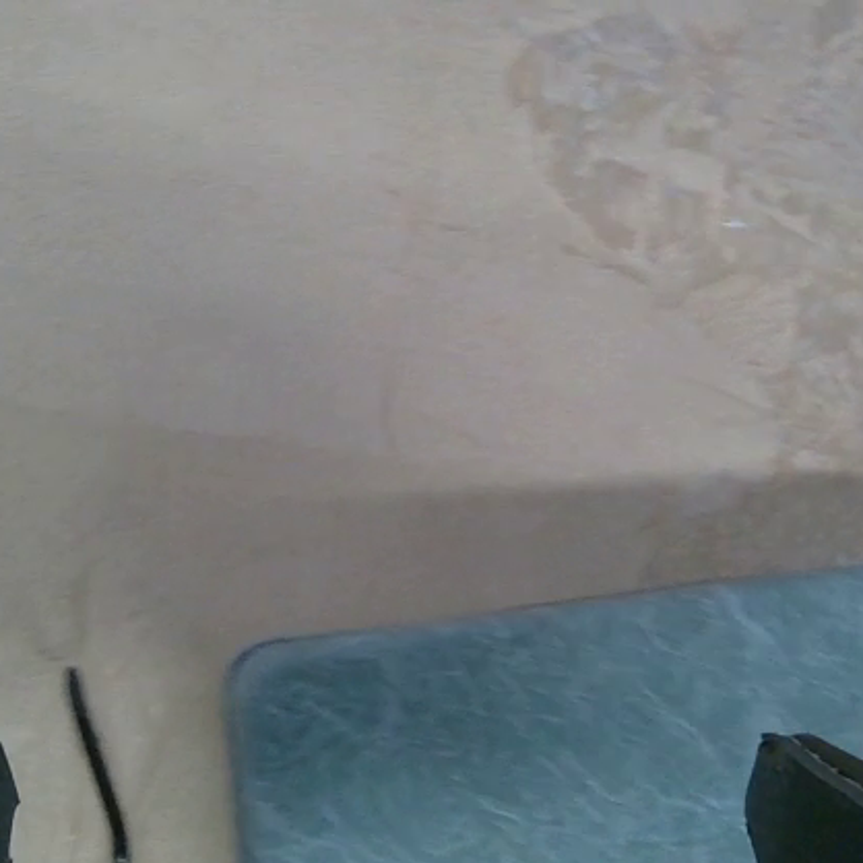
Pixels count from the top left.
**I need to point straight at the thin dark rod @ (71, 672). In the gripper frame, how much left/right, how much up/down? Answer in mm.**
60 millimetres left and 26 millimetres down.

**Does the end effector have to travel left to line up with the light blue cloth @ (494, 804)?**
No.

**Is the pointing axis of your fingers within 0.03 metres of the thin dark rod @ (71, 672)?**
No.

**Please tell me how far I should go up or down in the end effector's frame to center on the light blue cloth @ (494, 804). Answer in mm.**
31 millimetres down.

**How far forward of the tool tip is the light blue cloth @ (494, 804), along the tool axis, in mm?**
Roughly 27 millimetres.

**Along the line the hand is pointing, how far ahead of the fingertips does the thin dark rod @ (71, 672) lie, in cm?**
Roughly 5.4 centimetres.

